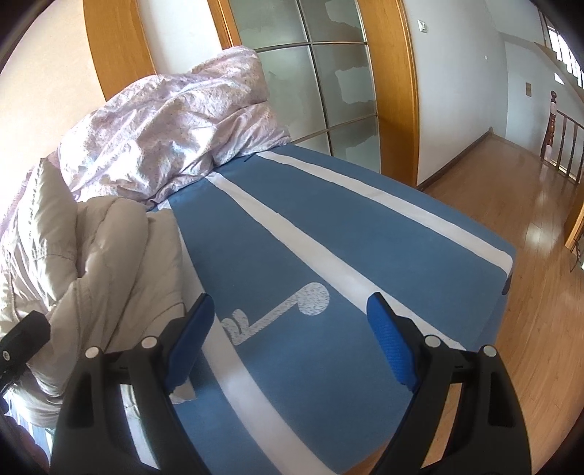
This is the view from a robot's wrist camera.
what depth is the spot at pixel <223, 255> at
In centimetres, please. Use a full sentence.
From the lens, the spot at pixel <223, 255> is about 27 centimeters away.
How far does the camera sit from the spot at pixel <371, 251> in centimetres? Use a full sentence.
The distance from the camera to the spot at pixel <371, 251> is 22 centimeters.
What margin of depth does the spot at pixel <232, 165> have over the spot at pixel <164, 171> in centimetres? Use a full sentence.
With the spot at pixel <164, 171> set to zero depth, the spot at pixel <232, 165> sits at 7 centimeters.
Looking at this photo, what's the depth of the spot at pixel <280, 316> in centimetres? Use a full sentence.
Looking through the camera, the spot at pixel <280, 316> is about 19 centimeters away.
